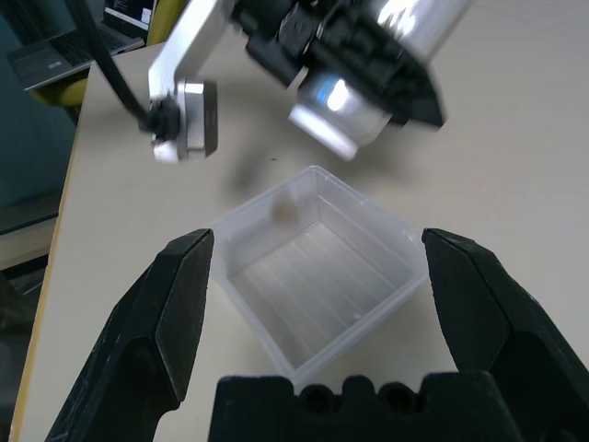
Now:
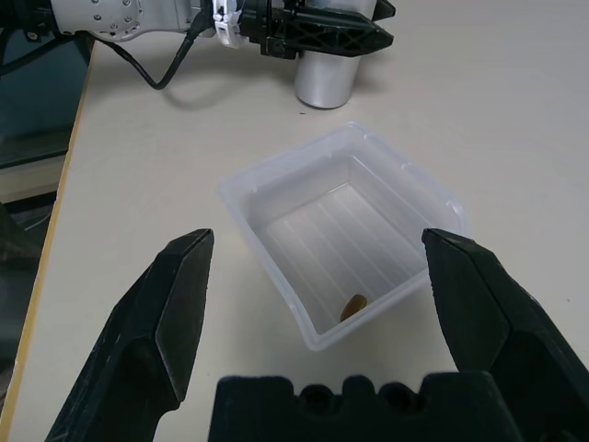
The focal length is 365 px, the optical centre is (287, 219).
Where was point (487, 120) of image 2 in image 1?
[444, 148]
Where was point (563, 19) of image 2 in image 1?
[505, 51]
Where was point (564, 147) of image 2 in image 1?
[515, 167]
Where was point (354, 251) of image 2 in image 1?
[327, 285]
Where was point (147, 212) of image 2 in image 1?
[134, 267]
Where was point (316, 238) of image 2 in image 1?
[291, 276]
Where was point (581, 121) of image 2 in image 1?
[528, 141]
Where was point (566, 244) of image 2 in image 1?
[523, 257]
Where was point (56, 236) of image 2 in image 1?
[48, 298]
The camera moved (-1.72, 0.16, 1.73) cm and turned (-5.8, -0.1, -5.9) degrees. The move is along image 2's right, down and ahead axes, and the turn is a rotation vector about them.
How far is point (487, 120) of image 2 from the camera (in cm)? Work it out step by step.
Match in image 1: (444, 148)
Lens distortion: small
With the camera's turn undone = (444, 148) rotated by (5.8, 0.1, 5.9) degrees = (457, 126)
Disparity in x = 457 - 487 = -30 px
Pixels from centre = 457 - 287 = 170 px
Depth = (focal length · move right - pixels from centre · move ahead) / disparity = (365 · (-1.72) - 170 · 1.73) / (-30) = (-627.8 - 294.1) / (-30) = -921.9 / (-30) = 30.7 cm
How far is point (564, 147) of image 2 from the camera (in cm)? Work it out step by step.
Match in image 1: (515, 167)
Lens distortion: small
With the camera's turn undone = (515, 167) rotated by (5.8, 0.1, 5.9) degrees = (526, 153)
Disparity in x = 526 - 564 = -38 px
Pixels from centre = 526 - 287 = 239 px
Depth = (focal length · move right - pixels from centre · move ahead) / disparity = (365 · (-1.72) - 239 · 1.73) / (-38) = (-627.8 - 413.47) / (-38) = -1041.27 / (-38) = 27.4 cm
